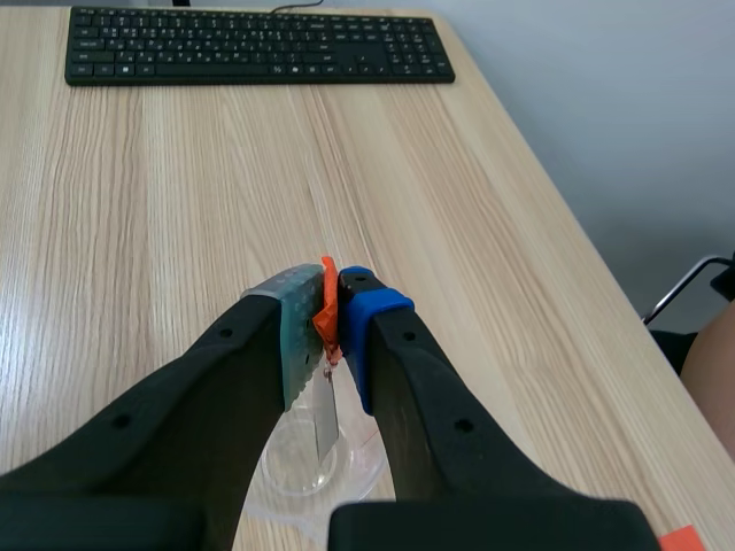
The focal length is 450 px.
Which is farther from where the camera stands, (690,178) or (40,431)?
(690,178)

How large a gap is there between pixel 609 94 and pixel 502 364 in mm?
454

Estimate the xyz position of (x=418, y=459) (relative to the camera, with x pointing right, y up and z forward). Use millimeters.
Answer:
(7, -29, 69)

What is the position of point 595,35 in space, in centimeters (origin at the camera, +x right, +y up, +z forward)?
(27.8, 29.9, 55.7)

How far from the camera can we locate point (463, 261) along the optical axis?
15.65 inches

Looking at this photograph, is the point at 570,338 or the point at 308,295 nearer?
the point at 308,295

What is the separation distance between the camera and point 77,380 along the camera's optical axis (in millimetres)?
293

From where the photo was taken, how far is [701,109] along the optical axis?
566 mm

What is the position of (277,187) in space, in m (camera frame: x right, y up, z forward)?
(-0.088, 0.077, 0.408)

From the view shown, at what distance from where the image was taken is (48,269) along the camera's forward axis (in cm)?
33.2

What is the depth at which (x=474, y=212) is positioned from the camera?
0.431 meters

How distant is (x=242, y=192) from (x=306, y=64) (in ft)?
0.620

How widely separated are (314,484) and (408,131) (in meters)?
0.354

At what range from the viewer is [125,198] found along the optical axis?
0.376 metres

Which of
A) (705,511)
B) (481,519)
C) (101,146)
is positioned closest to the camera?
(481,519)

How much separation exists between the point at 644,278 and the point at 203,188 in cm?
74.8

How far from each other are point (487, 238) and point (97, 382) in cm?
33.0

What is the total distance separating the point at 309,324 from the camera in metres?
0.119

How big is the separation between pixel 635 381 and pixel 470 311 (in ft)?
0.473

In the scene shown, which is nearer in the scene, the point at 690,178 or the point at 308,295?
the point at 308,295

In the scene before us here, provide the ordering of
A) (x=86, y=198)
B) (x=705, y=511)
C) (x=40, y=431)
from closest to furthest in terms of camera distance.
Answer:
(x=40, y=431), (x=705, y=511), (x=86, y=198)

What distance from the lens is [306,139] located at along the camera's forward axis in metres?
0.447

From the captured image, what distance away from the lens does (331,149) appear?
0.445m
